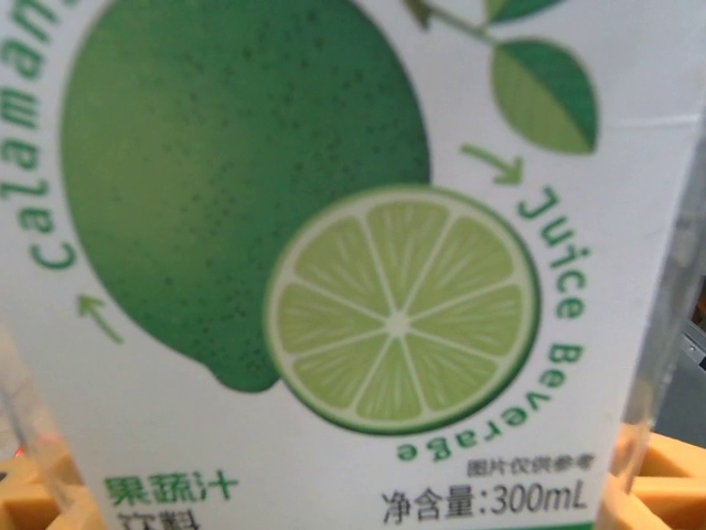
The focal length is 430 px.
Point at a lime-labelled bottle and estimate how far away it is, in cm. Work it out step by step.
Pixel: (331, 276)
Edge pixels: (266, 310), (535, 310)
Apparent size = 535 - 266 = 269 px
Physical size ≈ 2.5 cm
Distance from the camera = focal length * physical size / apparent size = 430 * 2.5 / 269 = 4.0 cm
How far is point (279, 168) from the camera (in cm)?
3.5
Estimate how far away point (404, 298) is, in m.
0.039
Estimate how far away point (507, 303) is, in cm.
3.9
